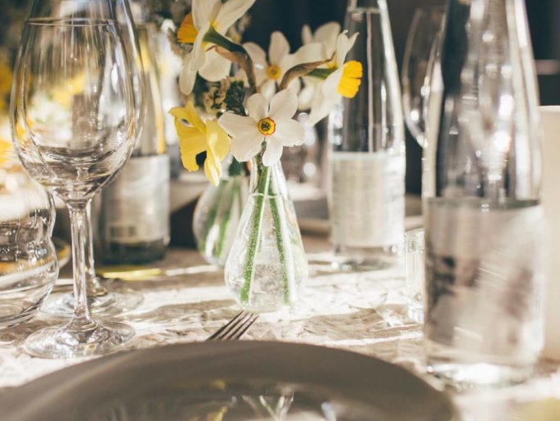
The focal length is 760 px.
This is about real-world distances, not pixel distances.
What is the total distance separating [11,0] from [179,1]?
90 cm

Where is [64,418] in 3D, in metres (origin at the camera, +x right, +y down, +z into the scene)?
(-0.14, 0.13, 0.49)

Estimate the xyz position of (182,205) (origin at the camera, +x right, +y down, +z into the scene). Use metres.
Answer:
(-0.14, -0.01, 1.09)

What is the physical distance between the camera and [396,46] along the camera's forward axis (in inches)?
111

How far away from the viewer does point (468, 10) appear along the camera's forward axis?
58cm

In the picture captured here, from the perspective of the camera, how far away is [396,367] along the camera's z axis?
0.52 metres

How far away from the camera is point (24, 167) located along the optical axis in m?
0.70

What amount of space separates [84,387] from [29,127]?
253mm

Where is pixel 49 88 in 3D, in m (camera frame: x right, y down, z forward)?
(-0.20, -0.11, 0.67)

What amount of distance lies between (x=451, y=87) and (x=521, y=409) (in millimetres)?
246

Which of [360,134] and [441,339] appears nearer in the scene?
[441,339]

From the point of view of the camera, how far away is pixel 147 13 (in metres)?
1.06

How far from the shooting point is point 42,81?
2.20ft

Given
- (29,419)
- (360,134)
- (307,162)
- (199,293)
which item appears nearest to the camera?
(29,419)

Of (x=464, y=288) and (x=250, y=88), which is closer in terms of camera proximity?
(x=464, y=288)

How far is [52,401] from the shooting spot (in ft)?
1.66

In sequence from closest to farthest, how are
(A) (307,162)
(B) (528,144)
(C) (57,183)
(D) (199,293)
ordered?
1. (B) (528,144)
2. (C) (57,183)
3. (D) (199,293)
4. (A) (307,162)

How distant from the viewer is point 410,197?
128 centimetres

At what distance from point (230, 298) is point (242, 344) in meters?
0.24

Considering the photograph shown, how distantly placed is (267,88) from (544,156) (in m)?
0.31

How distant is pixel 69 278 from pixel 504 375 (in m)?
0.57

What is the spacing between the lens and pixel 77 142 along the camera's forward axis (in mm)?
679

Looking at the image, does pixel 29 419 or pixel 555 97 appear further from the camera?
pixel 555 97
